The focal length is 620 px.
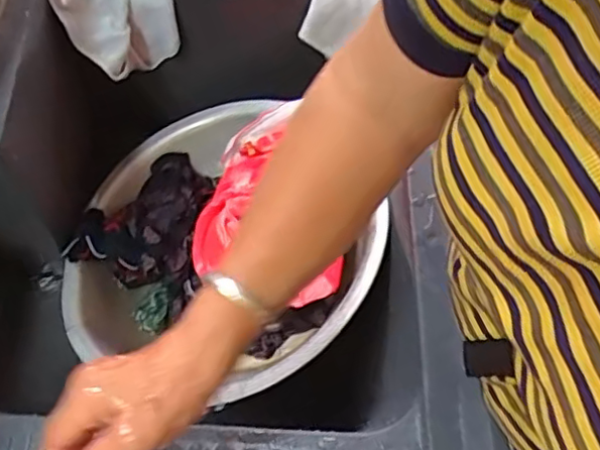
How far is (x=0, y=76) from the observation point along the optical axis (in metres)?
0.521

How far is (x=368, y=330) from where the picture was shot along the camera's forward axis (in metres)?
0.561

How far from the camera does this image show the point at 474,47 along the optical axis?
12.64 inches

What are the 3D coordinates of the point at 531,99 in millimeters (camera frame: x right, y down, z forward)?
(96, -52, 282)

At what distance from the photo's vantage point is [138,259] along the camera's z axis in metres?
0.666

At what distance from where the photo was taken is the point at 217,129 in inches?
29.15

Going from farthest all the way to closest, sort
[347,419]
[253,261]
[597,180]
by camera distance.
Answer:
[347,419] > [253,261] > [597,180]

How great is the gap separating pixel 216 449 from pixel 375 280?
0.668ft

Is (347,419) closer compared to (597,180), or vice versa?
(597,180)

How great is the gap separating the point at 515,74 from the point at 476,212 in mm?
68

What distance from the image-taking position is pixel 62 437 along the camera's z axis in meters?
0.362

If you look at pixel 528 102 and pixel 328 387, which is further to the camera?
pixel 328 387

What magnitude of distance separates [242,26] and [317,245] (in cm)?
40.7

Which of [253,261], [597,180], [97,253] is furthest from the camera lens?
[97,253]

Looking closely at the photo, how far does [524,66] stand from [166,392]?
25.2 centimetres

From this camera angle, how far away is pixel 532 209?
0.939 feet

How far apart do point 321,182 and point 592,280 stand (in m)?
0.166

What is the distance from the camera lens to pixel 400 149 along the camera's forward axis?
39.4 cm

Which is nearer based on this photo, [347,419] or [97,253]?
[347,419]

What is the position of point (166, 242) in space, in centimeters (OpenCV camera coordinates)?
(-15.3, 2.1, 68.3)

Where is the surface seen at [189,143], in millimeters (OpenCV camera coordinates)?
(-140, -97, 749)

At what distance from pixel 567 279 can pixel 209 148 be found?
1.764ft

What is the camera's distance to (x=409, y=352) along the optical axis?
1.814ft
